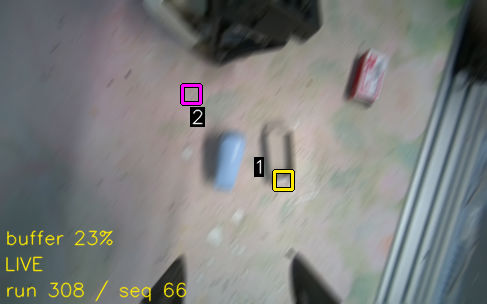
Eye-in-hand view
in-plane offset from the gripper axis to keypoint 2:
left: 0.05 metres; up: 0.07 metres
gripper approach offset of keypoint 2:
0.15 metres
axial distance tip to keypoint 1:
0.11 metres
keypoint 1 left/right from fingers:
right: 0.06 metres
